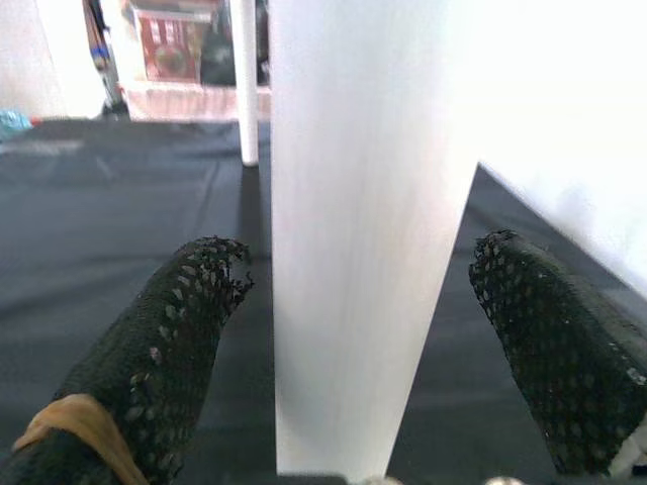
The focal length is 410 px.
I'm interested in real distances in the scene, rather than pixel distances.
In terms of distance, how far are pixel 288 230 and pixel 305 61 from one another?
29mm

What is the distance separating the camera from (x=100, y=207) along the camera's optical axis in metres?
0.502

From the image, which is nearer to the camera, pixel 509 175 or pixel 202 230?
pixel 202 230

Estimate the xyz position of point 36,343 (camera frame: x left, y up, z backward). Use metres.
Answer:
(0.215, -0.079, -0.302)

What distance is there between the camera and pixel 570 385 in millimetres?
65

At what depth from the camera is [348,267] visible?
72mm

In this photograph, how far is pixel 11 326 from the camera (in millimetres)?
317

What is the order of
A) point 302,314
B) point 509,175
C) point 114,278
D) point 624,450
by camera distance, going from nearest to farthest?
point 624,450 < point 302,314 < point 114,278 < point 509,175

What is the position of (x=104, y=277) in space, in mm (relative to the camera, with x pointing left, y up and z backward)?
(206, -37, -378)

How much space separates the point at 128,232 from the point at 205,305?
42.0 centimetres

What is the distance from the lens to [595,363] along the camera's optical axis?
0.198ft

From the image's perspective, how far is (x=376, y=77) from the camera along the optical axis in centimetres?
5.7

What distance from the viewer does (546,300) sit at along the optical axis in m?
0.073

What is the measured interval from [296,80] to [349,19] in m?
0.013

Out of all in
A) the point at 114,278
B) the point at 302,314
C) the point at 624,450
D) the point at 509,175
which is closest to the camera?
the point at 624,450

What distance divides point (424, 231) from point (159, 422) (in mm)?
52

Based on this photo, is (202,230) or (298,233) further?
(202,230)

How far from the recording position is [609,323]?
6.2 centimetres

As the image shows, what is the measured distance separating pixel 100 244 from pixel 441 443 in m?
0.377

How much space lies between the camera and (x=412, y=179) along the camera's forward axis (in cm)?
6.5

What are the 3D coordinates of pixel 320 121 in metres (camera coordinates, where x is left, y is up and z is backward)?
(0.001, 0.018, -0.063)

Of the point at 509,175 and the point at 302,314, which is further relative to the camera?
the point at 509,175

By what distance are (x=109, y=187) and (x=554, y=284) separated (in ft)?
1.952
